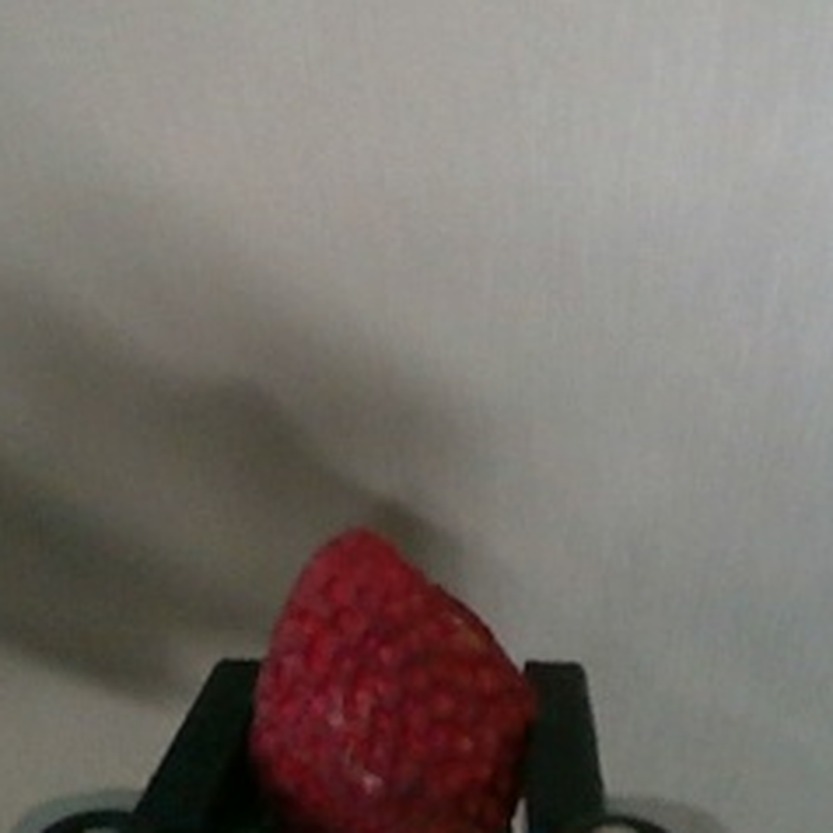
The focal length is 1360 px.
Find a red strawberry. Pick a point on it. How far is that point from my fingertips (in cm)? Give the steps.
Where the fingertips would meet: at (394, 793), depth ≈ 16.4 cm
Red strawberry: at (390, 708), depth ≈ 13.3 cm
Forward = object depth − fingertip depth = 13.3 − 16.4 = -3.1 cm
Right of the fingertips ≈ 0.2 cm
Down from the fingertips ≈ -2.0 cm
Distance = √(forward² + right² + down²) = √((-3.1)² + 0.2² + (-2.0)²) = 3.7 cm
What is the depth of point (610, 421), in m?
0.167
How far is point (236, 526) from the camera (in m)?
0.163
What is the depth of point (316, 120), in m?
0.154
